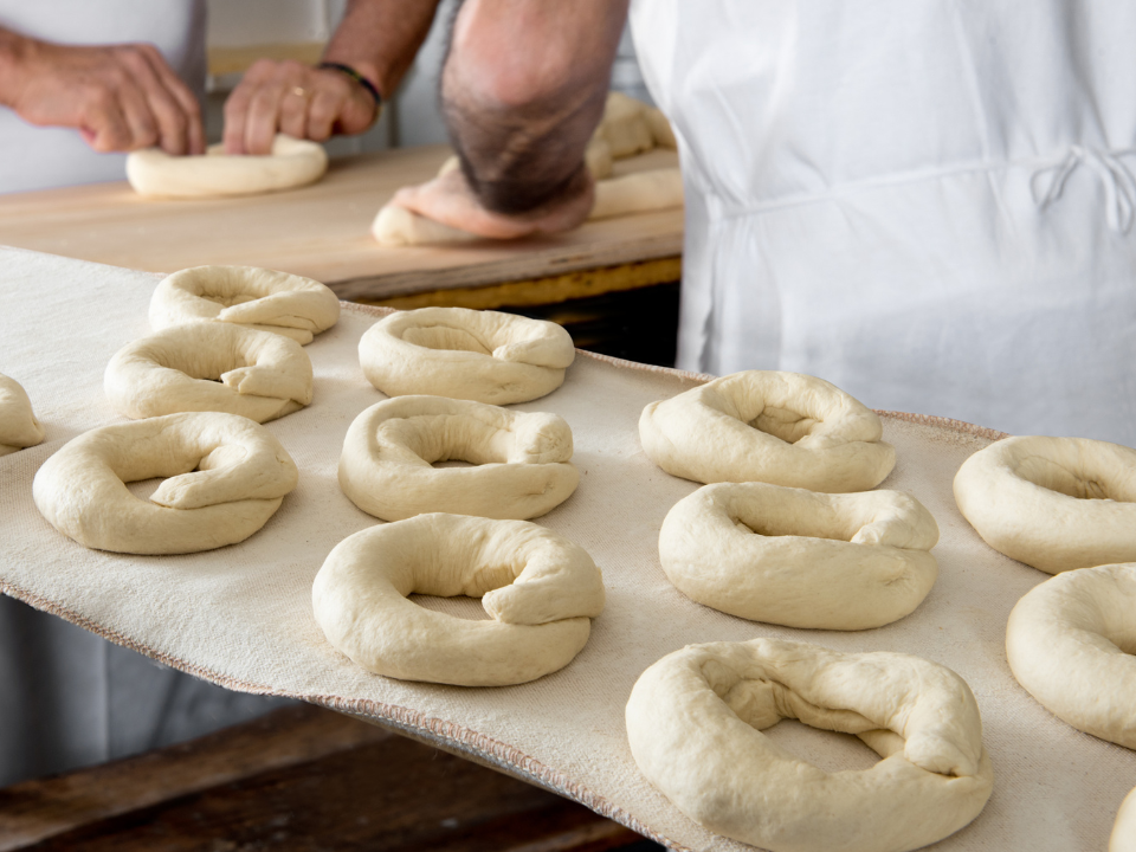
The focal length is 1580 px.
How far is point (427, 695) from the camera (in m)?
0.717
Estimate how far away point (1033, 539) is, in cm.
77.9
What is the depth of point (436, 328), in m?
0.974
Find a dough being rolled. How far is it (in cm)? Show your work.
Pixel: (227, 170)
Edges: (126, 176), (328, 162)
Size in pixels = sqrt((328 - 126)^2 + (176 - 162)^2) = 202 px
Real size ≈ 17.6 cm
Distance = focal length * real size / size in pixels = 1580 * 17.6 / 202 = 137.7 cm
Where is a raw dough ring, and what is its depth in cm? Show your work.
Pixel: (451, 567)
Edges: (315, 598), (602, 604)
Size in pixels = sqrt((602 - 315)^2 + (604 - 598)^2) = 287 px
Real size ≈ 13.3 cm
Distance = focal length * real size / size in pixels = 1580 * 13.3 / 287 = 73.2 cm
